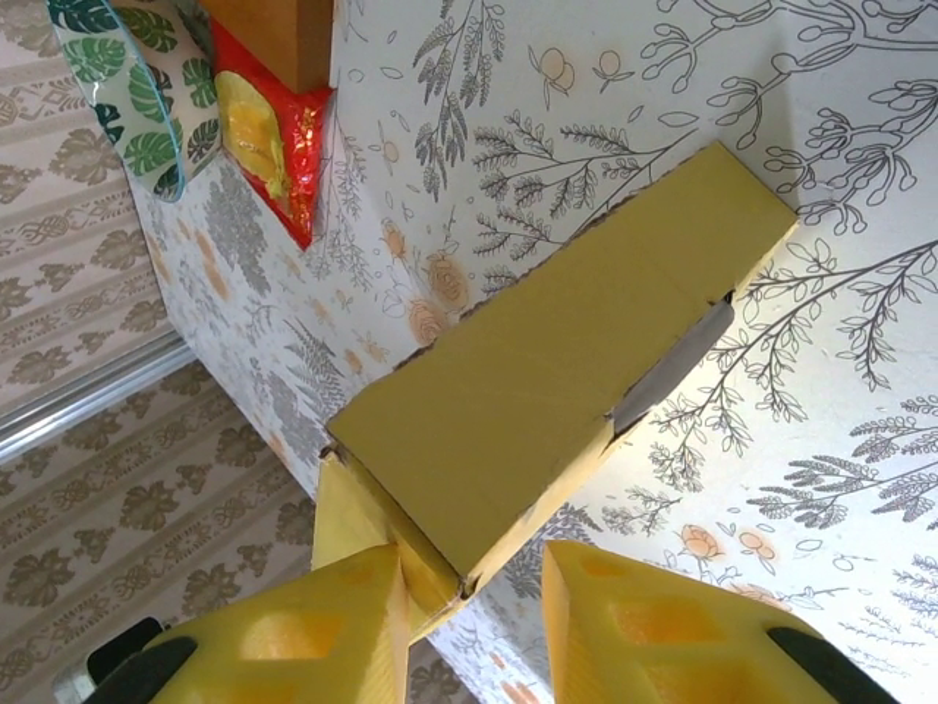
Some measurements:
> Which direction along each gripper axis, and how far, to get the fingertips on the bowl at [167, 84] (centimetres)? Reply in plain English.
The TCP reaches the bowl at [167, 84] after a tool-frame translation of 14.5 cm to the left, 7.3 cm up and 23.1 cm forward.
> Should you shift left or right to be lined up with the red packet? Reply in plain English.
Left, judging by the image.
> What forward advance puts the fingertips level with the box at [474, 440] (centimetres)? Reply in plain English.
Around 0.6 cm forward.
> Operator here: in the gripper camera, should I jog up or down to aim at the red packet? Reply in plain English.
Up, in its own frame.
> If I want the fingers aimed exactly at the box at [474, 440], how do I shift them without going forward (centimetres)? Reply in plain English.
That's 0.1 cm to the left and 2.1 cm up.
